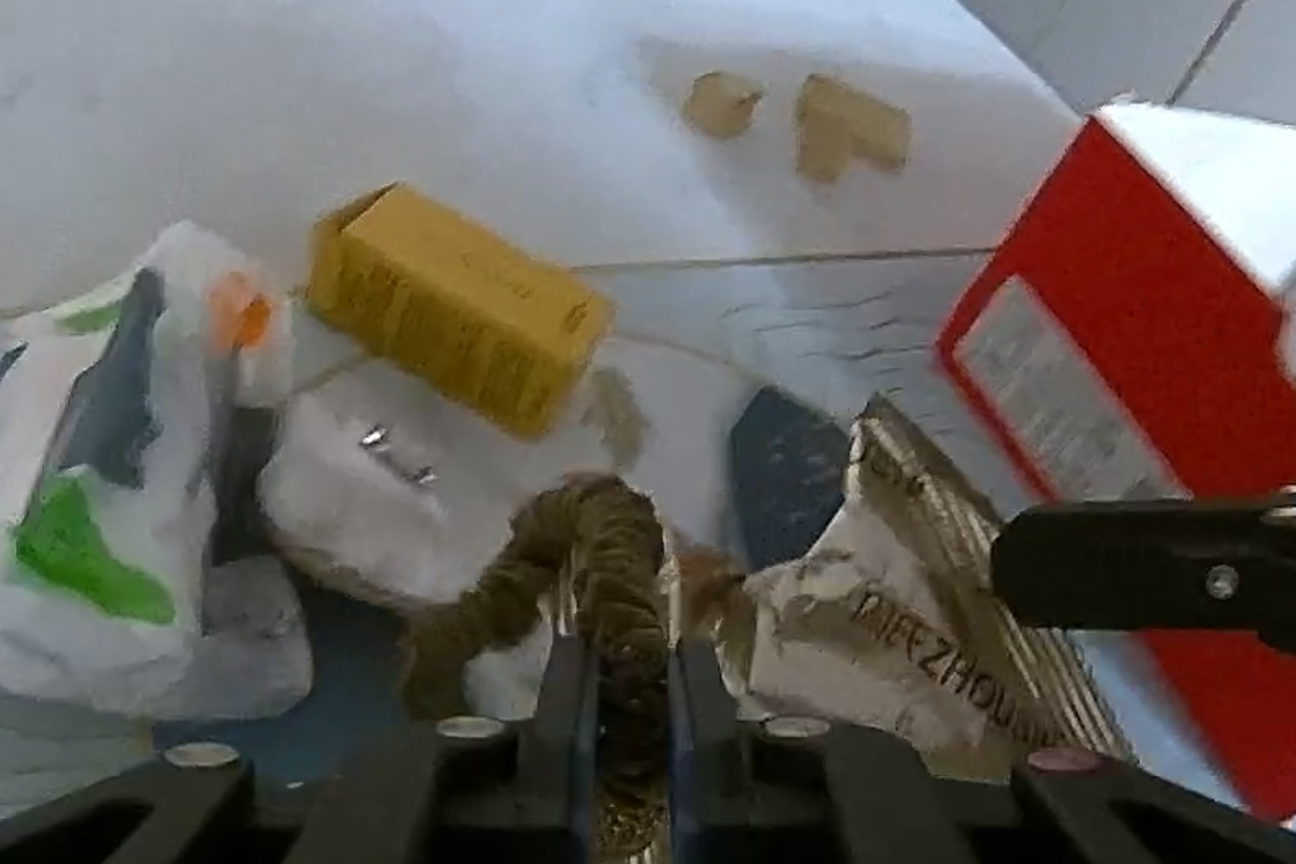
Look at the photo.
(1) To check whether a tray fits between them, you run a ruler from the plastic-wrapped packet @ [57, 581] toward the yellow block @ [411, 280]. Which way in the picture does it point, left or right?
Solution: right
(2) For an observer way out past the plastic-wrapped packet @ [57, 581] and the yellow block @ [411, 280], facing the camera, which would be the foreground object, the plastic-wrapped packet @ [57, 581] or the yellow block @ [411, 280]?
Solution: the yellow block
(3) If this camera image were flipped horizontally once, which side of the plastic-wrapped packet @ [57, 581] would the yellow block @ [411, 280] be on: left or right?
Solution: left
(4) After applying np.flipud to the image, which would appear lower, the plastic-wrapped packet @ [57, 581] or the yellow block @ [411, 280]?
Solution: the yellow block
